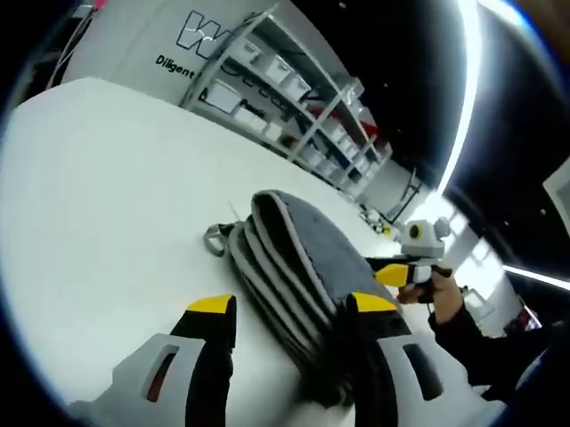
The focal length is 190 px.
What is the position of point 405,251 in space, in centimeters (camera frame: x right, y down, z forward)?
(22.1, 7.2, 30.1)

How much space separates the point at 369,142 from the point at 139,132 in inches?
151.59

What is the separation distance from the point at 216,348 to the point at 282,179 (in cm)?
54.5

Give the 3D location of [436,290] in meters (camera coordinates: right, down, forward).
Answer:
(0.268, 0.139, 0.240)

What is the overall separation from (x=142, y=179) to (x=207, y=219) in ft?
0.297

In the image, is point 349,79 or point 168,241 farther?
point 349,79

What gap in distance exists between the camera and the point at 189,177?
0.231 meters

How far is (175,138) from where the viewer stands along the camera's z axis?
0.305m

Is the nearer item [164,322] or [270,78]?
[164,322]

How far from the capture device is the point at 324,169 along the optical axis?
3.458 m

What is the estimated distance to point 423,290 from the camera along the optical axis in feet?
0.842

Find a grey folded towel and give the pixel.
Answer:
(298, 258)

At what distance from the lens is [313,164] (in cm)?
316.6

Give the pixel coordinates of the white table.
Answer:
(108, 196)

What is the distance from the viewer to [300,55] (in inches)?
64.82

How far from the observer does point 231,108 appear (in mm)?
1856

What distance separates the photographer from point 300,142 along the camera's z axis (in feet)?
7.975

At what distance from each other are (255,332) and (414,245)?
0.986ft

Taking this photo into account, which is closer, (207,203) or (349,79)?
(207,203)
